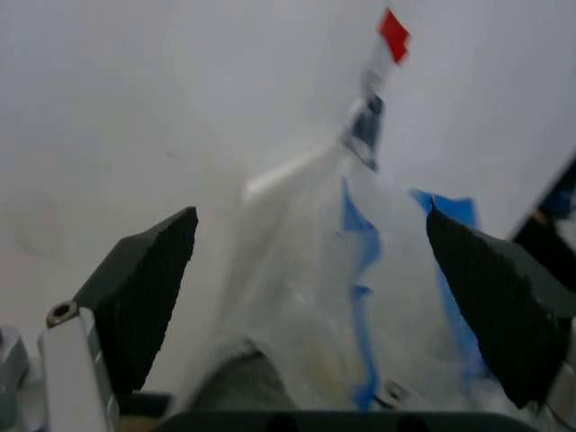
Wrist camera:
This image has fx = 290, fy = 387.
(1) How much distance lies between point (x=252, y=195) and point (x=166, y=192), point to point (inches)? No need to be exact. Don't use digits.
Solution: five inches
(2) Could you tell me how far apart point (x=130, y=179) and point (x=172, y=110) really are (inches)? No need to be exact. Don't use digits.
Solution: four inches
(3) what depth is point (x=172, y=110) at
[inches] No need to be exact. Don't use digits.
Solution: fifteen inches
(4) Find the depth of point (x=252, y=195). [inches] No need to be exact. Don't use digits.
Solution: eighteen inches
(5) camera to point (x=18, y=223) distance pls
[inches] No need to be exact. Don't use digits.
Solution: fifteen inches
